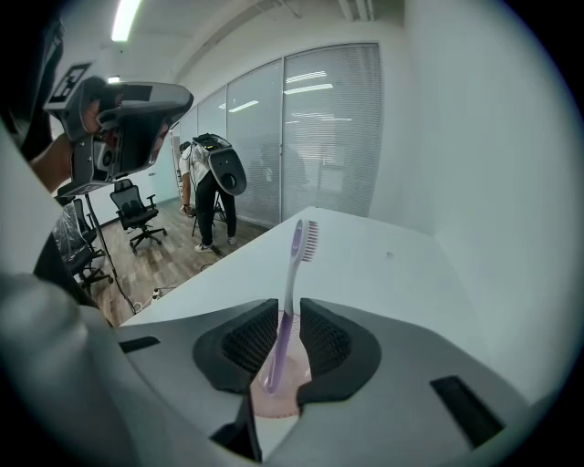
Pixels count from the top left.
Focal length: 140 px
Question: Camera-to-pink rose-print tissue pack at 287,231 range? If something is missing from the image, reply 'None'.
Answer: None

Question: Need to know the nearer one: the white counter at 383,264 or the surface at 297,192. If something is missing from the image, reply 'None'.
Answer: Looks like the white counter at 383,264.

